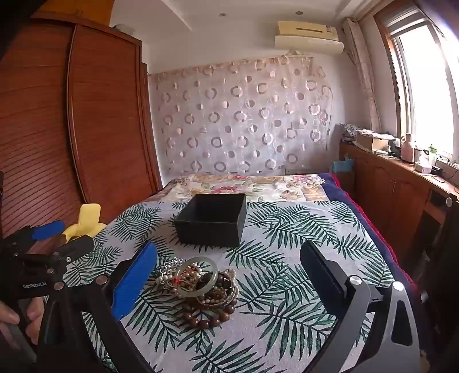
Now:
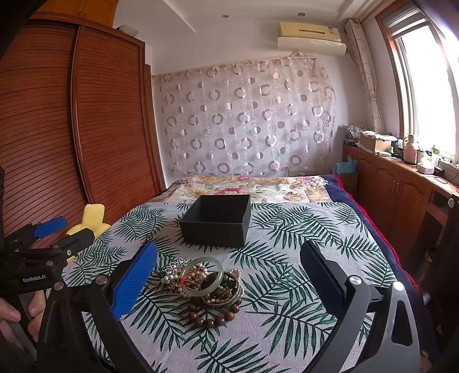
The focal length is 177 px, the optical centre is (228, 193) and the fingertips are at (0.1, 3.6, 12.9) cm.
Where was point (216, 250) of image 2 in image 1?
[211, 250]
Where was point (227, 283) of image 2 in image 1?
[222, 283]
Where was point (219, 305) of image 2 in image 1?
[214, 305]
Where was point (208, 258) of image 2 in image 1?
[202, 258]
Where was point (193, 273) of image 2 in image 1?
[187, 273]
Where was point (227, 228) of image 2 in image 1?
[222, 228]
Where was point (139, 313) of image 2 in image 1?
[134, 314]
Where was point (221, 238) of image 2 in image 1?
[216, 238]
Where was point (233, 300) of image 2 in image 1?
[228, 300]
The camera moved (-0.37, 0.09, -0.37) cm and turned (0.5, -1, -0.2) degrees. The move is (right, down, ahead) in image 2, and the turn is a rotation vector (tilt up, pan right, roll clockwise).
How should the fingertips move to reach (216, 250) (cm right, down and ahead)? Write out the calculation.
In image 1: (211, 250)
Lens distortion: small
With the camera's turn undone = (211, 250) rotated by (-0.5, 1, 0.2) degrees = (214, 252)
Disparity in x = 214 - 216 = -2 px, too small to triangulate
Depth by eye ~ 33.1 cm
Right of the camera ~ -2.4 cm
Down from the camera ~ 11.2 cm
From the fingertips = (right, down, depth) - fingertips = (-2.4, 11.2, 33.1) - (0.1, 3.6, 12.9) = (-2.5, 7.6, 20.2) cm
Between the fingers? no
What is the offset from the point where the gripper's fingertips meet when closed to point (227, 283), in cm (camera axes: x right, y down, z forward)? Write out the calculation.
In image 1: (222, 283)
Lens distortion: small
With the camera's turn undone = (222, 283) rotated by (-0.5, 1, 0.2) degrees = (225, 285)
Disparity in x = 225 - 227 = -2 px, too small to triangulate
Depth by eye ~ 23.6 cm
Right of the camera ~ -0.1 cm
Down from the camera ~ 13.2 cm
From the fingertips = (right, down, depth) - fingertips = (-0.1, 13.2, 23.6) - (0.1, 3.6, 12.9) = (-0.2, 9.6, 10.7) cm
Between the fingers? no
